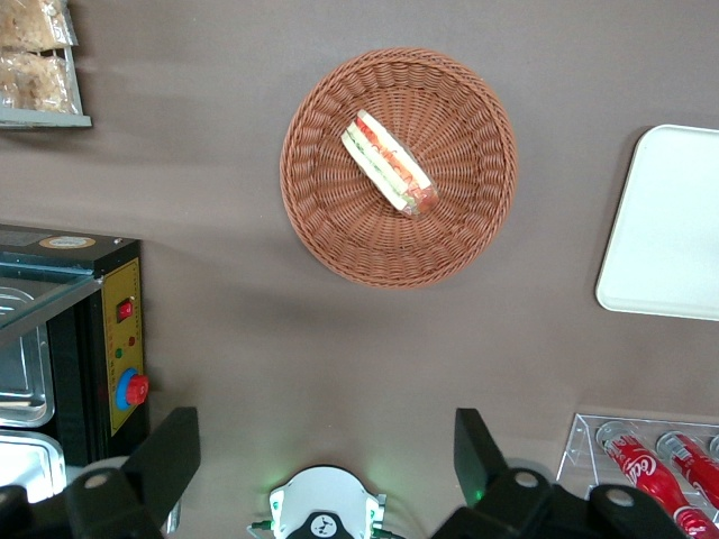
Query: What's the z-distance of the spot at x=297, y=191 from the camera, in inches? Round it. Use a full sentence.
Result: The depth of the spot at x=297, y=191 is 22 in.
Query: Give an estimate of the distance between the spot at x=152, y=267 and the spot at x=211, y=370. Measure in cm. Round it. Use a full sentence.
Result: Going straight from the spot at x=152, y=267 to the spot at x=211, y=370 covers 18 cm.
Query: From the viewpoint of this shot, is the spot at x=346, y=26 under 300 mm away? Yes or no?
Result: no
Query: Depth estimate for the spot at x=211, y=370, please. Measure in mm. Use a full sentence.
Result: The depth of the spot at x=211, y=370 is 683 mm.
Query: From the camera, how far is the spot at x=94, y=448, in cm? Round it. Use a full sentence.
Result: From the viewpoint of this photo, the spot at x=94, y=448 is 57 cm away.
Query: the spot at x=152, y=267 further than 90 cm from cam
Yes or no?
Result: no
